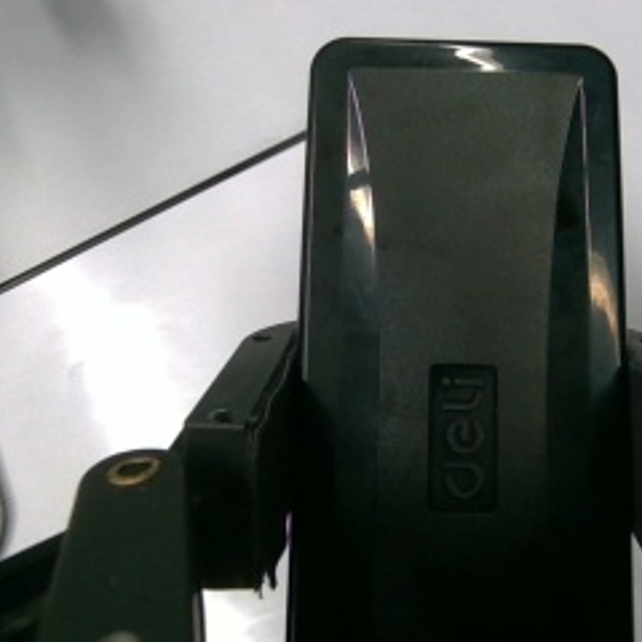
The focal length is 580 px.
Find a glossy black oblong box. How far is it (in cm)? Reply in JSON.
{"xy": [464, 509], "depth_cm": 7.2}
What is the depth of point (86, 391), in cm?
17.1
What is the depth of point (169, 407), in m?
0.167
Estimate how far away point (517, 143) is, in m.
0.079
